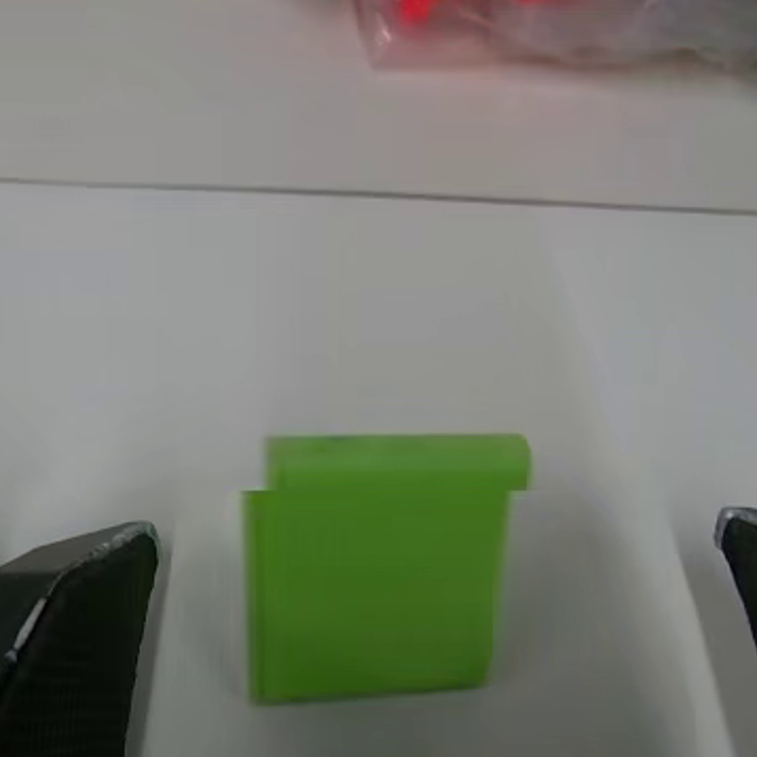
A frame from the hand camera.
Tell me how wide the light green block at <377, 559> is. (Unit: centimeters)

3.2 cm

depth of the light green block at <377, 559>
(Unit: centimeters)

9.9 cm

